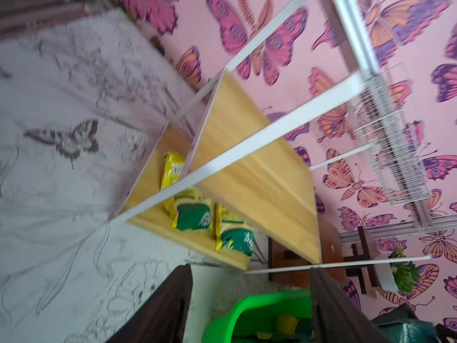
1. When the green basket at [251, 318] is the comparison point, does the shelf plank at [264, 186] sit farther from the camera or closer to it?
Closer
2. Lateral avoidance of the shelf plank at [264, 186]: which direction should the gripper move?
Left
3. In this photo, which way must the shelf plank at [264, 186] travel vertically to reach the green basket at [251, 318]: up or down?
Down
